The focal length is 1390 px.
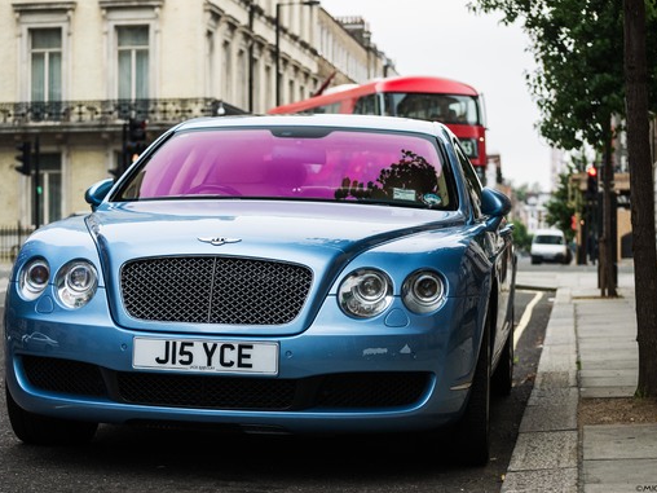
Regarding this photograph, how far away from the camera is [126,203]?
689 cm

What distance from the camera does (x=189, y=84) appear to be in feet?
154

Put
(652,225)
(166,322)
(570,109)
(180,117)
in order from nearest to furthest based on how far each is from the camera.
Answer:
(166,322) < (652,225) < (570,109) < (180,117)

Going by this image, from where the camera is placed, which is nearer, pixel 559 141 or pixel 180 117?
pixel 559 141

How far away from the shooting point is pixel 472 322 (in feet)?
19.5

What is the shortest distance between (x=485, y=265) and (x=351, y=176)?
0.97m

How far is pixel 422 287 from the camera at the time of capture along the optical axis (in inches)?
227

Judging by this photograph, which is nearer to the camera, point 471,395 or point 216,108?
point 471,395

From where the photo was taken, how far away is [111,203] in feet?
22.9

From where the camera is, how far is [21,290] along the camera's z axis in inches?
236

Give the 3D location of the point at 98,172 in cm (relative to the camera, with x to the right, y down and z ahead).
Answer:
(-787, -253, 4756)

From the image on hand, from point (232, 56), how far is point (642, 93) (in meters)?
44.0

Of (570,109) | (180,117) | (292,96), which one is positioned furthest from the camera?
(292,96)

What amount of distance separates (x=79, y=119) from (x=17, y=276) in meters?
42.2

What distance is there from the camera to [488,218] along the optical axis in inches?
291

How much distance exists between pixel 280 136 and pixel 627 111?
2043mm

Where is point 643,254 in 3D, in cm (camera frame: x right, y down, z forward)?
(176, 4, 780)

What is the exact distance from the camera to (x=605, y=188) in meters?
21.7

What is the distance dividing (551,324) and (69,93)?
3506 centimetres

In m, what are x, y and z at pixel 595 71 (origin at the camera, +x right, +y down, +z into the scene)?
(4.01, -2.62, 20.99)

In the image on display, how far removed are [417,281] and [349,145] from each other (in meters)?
1.65

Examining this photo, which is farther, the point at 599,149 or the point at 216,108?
the point at 216,108

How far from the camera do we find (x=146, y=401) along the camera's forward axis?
18.9 feet
